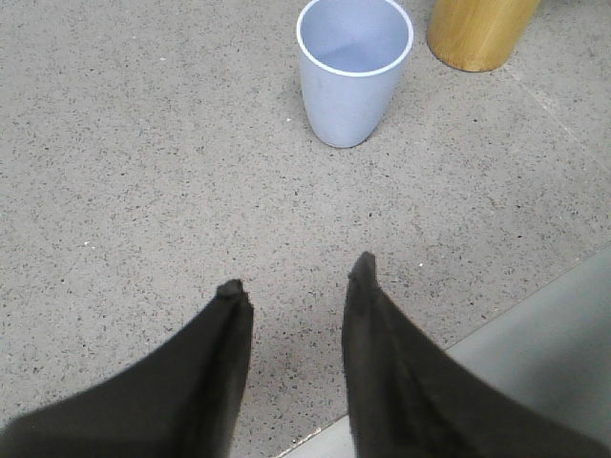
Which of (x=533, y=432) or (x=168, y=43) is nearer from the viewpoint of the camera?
(x=533, y=432)

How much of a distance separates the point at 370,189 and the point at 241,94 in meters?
0.147

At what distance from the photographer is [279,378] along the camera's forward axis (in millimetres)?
317

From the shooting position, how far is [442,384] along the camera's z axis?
7.3 cm

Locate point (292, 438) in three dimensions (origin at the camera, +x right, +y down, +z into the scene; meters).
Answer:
(-0.009, 0.147, 0.300)

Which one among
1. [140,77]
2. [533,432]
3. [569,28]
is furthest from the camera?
[569,28]

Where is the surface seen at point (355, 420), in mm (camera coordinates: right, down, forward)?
(11, 48, 106)

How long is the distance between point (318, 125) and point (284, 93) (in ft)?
0.231

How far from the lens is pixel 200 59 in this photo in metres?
0.441

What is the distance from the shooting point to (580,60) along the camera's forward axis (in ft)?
1.454

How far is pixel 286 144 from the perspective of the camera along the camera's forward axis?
1.311 feet

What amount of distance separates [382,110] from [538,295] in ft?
0.582

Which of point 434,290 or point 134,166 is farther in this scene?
point 134,166

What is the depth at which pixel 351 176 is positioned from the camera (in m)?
0.386

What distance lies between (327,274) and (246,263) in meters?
0.062

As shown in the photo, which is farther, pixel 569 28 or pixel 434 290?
pixel 569 28

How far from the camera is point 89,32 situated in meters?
0.454

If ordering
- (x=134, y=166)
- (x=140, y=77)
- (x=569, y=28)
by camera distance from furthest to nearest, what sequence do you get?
(x=569, y=28)
(x=140, y=77)
(x=134, y=166)

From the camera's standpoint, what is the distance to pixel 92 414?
2.38 inches

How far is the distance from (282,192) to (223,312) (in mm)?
285

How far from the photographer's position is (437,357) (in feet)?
0.269

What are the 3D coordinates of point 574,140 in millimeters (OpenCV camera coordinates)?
(229, -57, 403)

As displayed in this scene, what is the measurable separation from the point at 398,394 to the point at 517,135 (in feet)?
1.235
